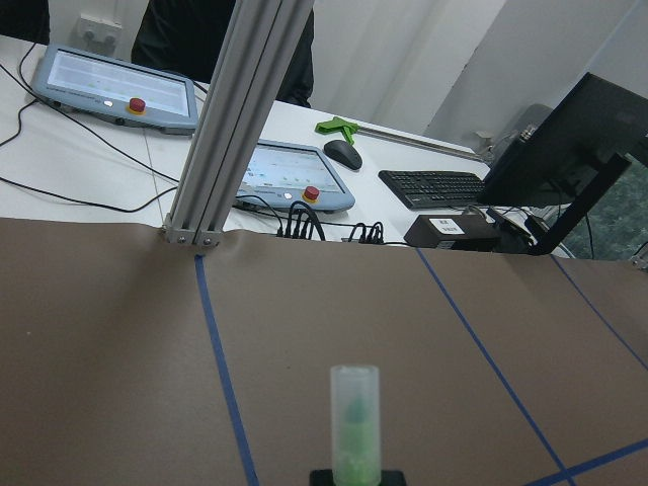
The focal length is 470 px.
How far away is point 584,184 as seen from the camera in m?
1.174

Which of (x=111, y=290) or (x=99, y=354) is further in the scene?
(x=111, y=290)

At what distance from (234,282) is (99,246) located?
15.7 centimetres

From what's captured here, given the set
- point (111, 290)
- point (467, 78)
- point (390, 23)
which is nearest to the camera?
point (111, 290)

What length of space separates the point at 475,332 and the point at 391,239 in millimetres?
345

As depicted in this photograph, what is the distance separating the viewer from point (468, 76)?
2213 mm

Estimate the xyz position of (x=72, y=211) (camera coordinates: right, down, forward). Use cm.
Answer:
(-37.4, -5.0, 69.8)

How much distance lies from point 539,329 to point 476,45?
1.706 m

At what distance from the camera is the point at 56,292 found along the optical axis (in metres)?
0.465

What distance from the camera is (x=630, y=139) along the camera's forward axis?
111.5 cm

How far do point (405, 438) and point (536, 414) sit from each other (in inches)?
9.13

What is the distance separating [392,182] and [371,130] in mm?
291

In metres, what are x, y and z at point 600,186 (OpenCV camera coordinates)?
(0.623, -0.131, 1.056)

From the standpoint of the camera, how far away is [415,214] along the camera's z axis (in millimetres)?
1151

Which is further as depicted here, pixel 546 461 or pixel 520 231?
pixel 520 231

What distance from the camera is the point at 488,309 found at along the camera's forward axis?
77.6 centimetres

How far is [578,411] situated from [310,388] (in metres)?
0.426

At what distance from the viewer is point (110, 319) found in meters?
0.468

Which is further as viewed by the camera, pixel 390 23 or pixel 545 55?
pixel 390 23

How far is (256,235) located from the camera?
0.657 metres

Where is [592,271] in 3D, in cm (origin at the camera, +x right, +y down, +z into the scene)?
(61.6, 6.2, 107.6)

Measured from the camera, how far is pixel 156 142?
0.917 meters

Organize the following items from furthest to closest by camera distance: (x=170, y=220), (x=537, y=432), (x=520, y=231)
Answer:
(x=520, y=231)
(x=537, y=432)
(x=170, y=220)
